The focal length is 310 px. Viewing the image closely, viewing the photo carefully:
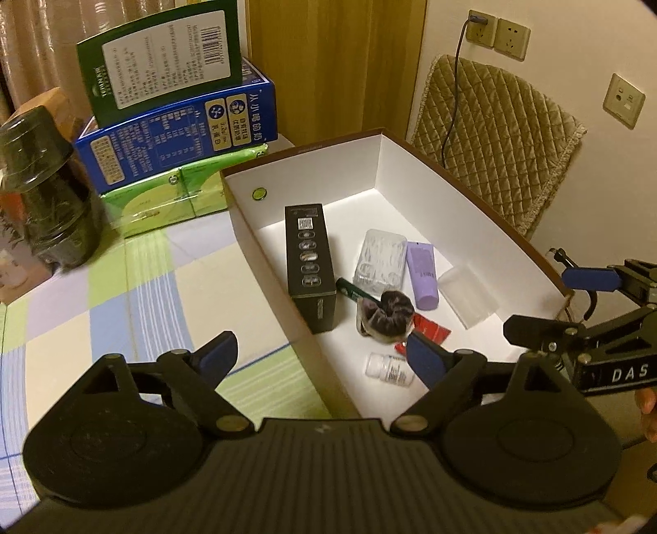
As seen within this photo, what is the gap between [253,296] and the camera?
36.5 cm

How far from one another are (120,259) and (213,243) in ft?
0.511

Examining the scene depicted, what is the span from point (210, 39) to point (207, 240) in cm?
27.6

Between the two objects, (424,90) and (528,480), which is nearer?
(528,480)

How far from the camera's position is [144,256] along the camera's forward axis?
1.309 ft

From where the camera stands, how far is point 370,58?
0.626 m

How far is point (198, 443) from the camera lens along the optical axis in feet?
0.167

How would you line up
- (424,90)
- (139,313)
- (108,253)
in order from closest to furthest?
1. (139,313)
2. (108,253)
3. (424,90)

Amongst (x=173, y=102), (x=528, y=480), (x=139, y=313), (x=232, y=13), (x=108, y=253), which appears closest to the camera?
(x=528, y=480)

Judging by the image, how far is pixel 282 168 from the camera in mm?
377

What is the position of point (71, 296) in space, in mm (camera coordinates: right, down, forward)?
(-380, 51, 345)

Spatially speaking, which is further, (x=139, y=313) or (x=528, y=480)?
(x=139, y=313)

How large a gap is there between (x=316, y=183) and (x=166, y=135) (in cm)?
22.0

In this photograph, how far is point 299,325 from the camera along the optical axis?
0.730 ft

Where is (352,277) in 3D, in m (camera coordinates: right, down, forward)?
(0.036, 0.018, 0.382)

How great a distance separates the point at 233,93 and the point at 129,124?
0.140 metres

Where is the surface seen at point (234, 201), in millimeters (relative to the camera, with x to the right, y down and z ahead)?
(-91, -63, 301)

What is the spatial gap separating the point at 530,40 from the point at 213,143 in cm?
69.1

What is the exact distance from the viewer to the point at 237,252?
40.9 cm

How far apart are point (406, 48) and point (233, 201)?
2.289ft

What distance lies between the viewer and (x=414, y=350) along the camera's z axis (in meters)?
0.132

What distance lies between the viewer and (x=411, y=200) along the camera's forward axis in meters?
0.425
